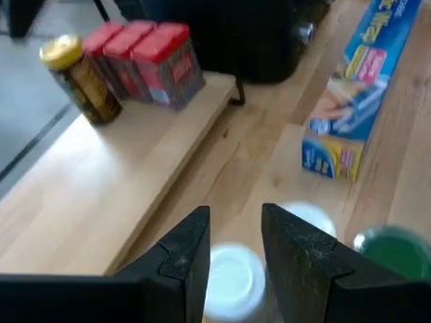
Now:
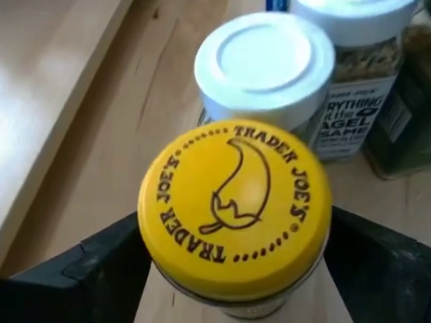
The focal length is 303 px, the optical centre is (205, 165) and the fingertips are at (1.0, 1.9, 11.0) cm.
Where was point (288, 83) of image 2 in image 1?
[240, 303]
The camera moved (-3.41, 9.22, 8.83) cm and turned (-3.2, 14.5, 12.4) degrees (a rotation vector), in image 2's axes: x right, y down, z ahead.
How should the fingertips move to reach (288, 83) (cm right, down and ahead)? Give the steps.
In image 1: (240, 303)
Lens distortion: small
With the camera's turn undone = (240, 303) rotated by (3.2, -14.5, -12.4) degrees = (190, 280)
Parallax in y = 280 - 83 = 197 px
Pixels from centre = 280 - 165 = 115 px
Depth = (focal length · move down - pixels from centre · move ahead) / parallax = (303 · 9.22 - 115 · 8.83) / 197 = (2793.66 - 1015.45) / 197 = 1778.21 / 197 = 9.0 cm
Right of the camera = (x - centre x) · depth / focal length = (288 - 205) · 9.0 / 303 = 2.5 cm
Down from the camera = (y - centre y) · depth / focal length = (83 - 165) · 9.0 / 303 = -2.4 cm
Offset = (right, down, depth) - fingertips = (2.5, -2.4, 9.0) - (1.0, 1.9, 11.0) = (1.5, -4.3, -2.0) cm
Between the fingers? no
